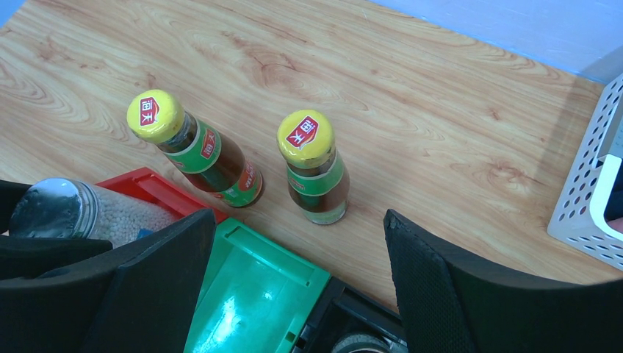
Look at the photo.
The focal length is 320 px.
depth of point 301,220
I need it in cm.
35.3
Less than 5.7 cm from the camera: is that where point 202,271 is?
no
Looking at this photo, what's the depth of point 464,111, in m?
0.369
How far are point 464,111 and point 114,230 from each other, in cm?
37.4
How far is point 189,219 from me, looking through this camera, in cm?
12.7
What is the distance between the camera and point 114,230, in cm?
24.0
